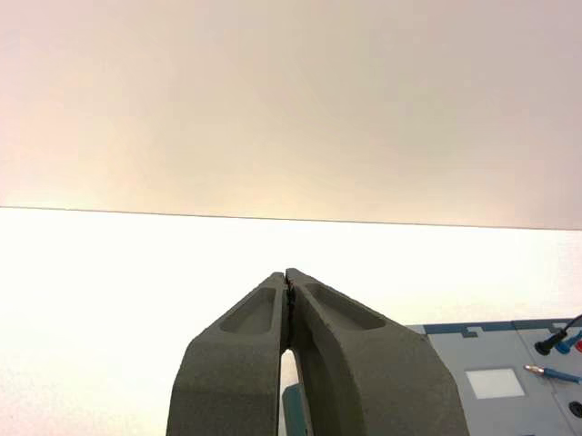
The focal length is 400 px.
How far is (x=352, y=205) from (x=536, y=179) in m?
0.259

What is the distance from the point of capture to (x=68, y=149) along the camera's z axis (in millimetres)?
454

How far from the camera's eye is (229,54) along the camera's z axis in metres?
0.400

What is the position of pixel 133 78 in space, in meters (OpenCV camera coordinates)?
(-0.167, -0.148, 0.405)

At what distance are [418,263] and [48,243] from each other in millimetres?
495

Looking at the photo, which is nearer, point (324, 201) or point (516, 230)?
point (324, 201)

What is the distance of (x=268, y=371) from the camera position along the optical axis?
72 mm

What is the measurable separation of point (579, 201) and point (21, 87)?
76.3cm

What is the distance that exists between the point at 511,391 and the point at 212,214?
1.304 ft

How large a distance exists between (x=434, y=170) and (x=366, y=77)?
17.7cm

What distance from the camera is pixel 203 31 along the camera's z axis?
381mm

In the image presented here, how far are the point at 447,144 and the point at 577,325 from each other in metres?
0.244

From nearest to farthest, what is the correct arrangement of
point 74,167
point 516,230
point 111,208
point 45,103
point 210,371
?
1. point 210,371
2. point 45,103
3. point 74,167
4. point 111,208
5. point 516,230

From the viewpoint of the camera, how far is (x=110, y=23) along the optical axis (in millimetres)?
366

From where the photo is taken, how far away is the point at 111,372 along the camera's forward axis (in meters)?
0.390

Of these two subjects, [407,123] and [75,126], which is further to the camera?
[407,123]

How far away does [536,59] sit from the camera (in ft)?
1.465

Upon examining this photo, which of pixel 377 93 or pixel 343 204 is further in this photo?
pixel 343 204

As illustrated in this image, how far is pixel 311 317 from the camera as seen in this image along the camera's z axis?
10.0 cm

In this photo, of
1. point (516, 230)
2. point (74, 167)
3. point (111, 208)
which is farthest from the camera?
point (516, 230)

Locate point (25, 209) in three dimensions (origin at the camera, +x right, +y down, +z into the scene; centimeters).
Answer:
(-35.9, -1.2, 50.3)

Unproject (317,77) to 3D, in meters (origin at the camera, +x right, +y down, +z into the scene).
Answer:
(0.028, -0.152, 0.430)

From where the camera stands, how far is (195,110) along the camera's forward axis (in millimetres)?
439
